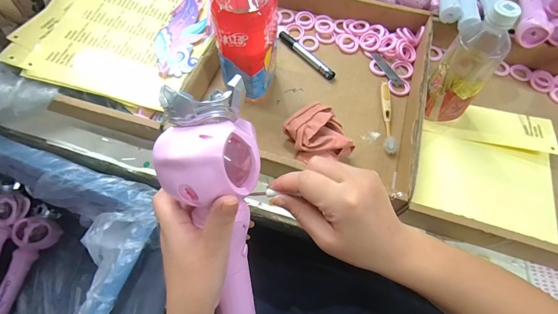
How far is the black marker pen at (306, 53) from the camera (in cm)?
55.3
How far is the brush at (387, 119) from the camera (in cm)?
49.1
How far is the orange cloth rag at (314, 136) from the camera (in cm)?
45.6
